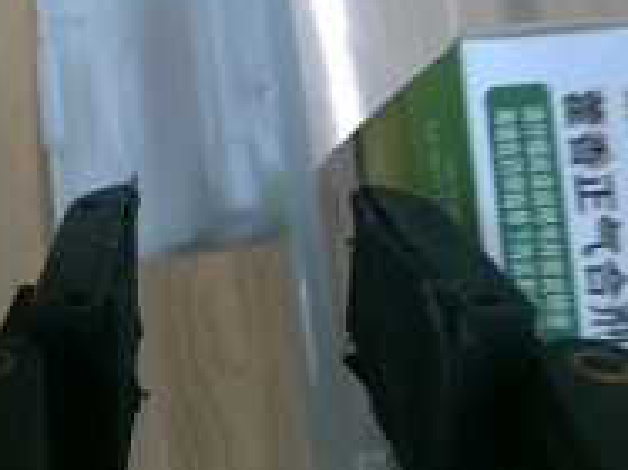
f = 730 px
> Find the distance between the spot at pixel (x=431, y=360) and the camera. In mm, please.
78
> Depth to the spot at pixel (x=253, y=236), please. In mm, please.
105
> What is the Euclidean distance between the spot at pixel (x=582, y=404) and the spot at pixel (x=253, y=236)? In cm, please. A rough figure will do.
5
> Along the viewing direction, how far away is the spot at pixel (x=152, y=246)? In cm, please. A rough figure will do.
11
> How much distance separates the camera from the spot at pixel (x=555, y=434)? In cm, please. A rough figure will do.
7
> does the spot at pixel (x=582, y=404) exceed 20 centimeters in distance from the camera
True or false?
False.
